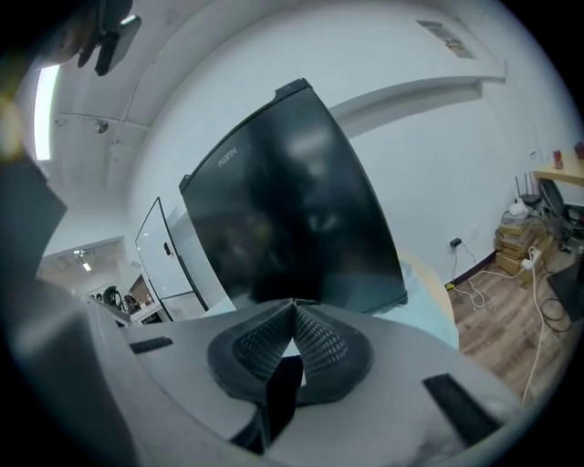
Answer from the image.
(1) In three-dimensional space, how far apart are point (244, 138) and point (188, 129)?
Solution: 126.6 centimeters
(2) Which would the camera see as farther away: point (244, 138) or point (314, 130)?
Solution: point (244, 138)
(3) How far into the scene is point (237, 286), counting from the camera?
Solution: 30.5 centimeters
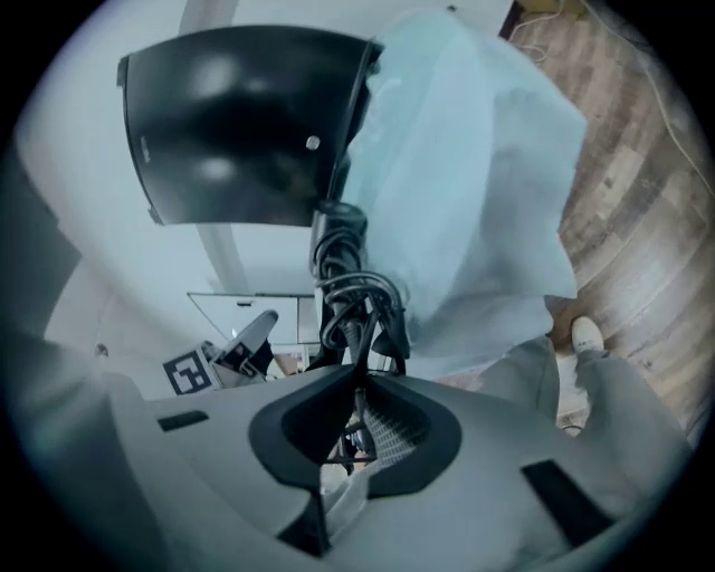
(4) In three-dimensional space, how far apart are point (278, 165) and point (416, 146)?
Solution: 26.6 centimeters
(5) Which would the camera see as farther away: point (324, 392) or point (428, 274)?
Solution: point (428, 274)
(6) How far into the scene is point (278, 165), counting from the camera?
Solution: 25.8 centimeters
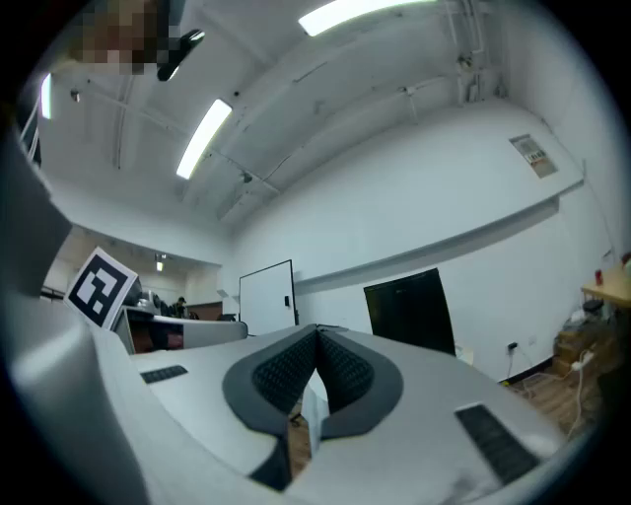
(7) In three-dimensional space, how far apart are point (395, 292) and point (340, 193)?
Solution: 133.8 centimeters
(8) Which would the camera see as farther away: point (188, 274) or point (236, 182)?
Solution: point (188, 274)
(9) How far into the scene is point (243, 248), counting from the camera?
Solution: 279.1 centimeters
